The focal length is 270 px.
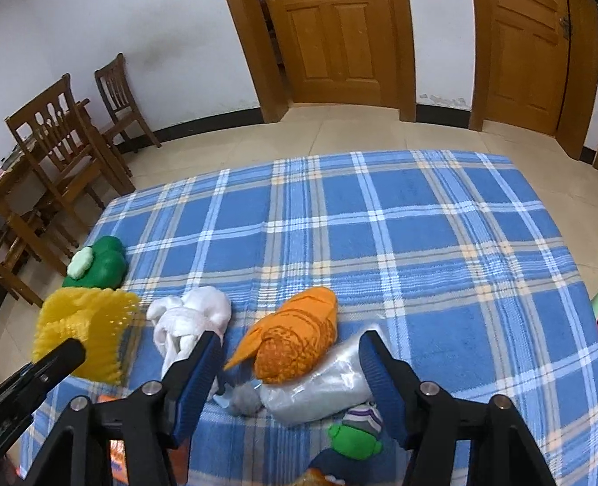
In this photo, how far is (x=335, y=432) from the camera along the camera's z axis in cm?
10.7

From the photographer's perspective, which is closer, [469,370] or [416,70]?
[469,370]

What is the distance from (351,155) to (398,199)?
85 mm

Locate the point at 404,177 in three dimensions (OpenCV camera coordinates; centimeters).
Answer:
(10.2, -6.5, 24.4)

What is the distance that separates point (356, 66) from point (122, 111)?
1856 mm

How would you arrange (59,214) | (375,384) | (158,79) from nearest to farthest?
(375,384)
(59,214)
(158,79)

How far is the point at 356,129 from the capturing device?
144.8 cm

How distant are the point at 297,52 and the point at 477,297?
1939 mm

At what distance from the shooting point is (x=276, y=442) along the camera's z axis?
0.393ft

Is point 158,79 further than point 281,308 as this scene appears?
Yes

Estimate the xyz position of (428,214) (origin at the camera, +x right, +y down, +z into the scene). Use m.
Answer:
(0.108, -0.025, 0.207)

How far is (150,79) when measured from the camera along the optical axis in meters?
1.524

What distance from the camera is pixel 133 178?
1.700m

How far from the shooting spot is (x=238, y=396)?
12.4 cm

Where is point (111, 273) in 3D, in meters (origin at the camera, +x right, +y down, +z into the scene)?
(-0.179, 0.026, 0.212)

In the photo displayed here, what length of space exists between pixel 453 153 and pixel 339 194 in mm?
152

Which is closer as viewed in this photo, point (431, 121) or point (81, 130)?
point (81, 130)

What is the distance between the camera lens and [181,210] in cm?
27.8

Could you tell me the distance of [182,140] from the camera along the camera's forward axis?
1.892m

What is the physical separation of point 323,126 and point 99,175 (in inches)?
78.53

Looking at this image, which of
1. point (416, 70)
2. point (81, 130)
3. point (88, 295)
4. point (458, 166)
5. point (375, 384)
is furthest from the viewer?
point (416, 70)

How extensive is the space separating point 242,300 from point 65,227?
2063 millimetres

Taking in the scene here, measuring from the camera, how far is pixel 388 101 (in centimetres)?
155.9
